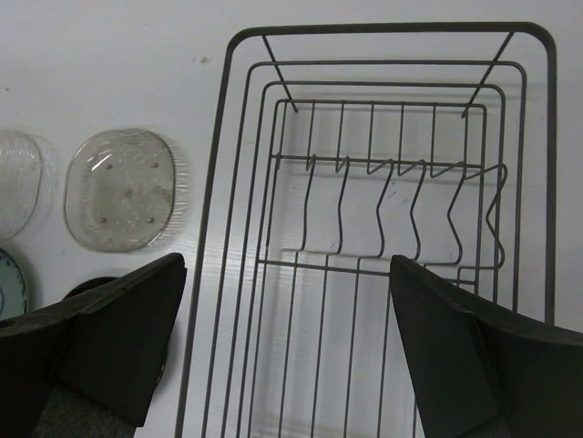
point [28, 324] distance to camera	8 cm
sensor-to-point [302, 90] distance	40 cm
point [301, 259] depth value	37 cm
